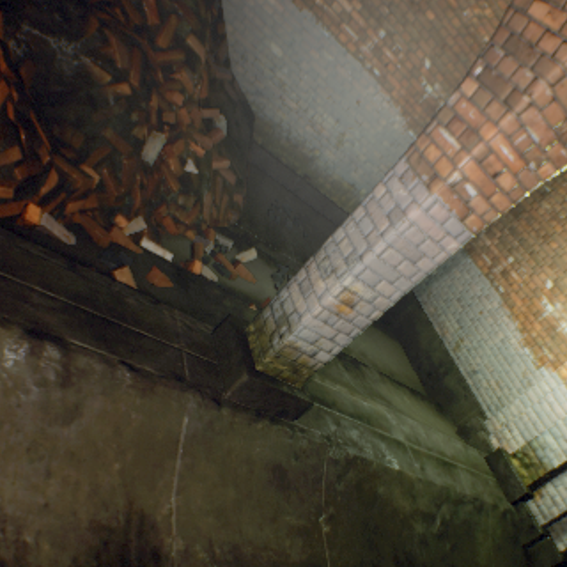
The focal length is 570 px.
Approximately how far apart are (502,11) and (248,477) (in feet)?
21.9

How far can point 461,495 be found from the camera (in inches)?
205

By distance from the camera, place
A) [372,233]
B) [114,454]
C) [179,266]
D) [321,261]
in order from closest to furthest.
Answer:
[114,454] → [372,233] → [321,261] → [179,266]

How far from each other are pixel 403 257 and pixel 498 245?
5623 mm

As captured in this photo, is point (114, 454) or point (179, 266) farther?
point (179, 266)

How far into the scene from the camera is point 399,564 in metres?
4.18

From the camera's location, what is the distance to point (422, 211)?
3.25m

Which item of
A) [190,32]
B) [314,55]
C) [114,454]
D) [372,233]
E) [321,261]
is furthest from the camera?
[314,55]

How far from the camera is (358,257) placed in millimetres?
3457

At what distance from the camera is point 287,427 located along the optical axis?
13.0 feet

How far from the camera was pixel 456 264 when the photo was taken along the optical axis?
29.2 ft

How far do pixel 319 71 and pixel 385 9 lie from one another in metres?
1.06

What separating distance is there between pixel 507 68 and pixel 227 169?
4.24 meters

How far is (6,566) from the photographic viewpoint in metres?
2.34

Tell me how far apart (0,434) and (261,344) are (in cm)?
168

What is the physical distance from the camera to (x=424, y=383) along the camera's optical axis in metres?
8.20

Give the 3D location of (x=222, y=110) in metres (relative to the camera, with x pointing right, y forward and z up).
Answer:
(-0.70, 7.19, 1.98)

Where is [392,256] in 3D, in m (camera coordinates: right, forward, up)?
(0.66, 3.41, 0.15)

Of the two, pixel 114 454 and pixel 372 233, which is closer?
pixel 114 454

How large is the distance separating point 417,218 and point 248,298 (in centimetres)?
323

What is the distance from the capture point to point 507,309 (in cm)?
783

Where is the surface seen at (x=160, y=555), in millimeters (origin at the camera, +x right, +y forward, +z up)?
(-649, 2854, -1440)

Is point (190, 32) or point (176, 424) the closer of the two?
point (176, 424)
